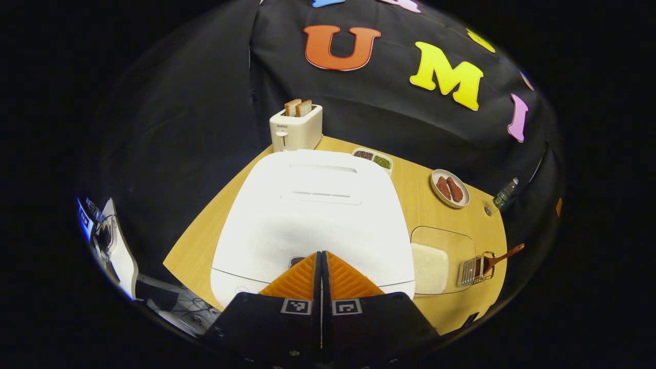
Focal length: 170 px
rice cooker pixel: 312,215
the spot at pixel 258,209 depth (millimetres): 187
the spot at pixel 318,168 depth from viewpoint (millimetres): 249
